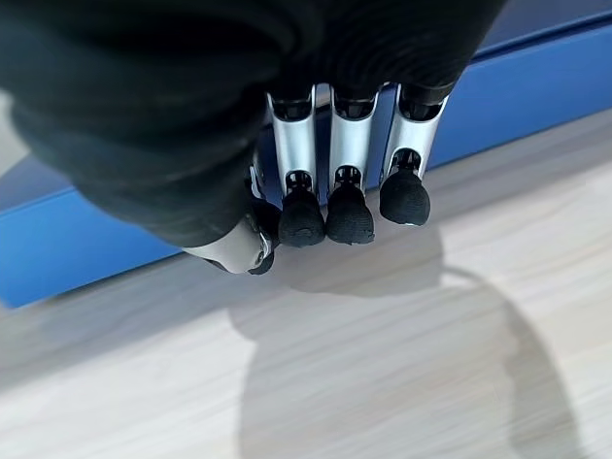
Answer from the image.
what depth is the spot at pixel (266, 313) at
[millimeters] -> 157 millimeters
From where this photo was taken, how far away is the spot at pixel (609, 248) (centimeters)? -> 14.7 centimeters
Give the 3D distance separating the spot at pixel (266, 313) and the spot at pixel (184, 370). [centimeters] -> 4.8 centimeters
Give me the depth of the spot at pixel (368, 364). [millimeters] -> 127 millimeters
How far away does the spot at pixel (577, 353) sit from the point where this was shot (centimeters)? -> 11.5 centimeters
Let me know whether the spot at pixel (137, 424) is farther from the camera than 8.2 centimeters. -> yes
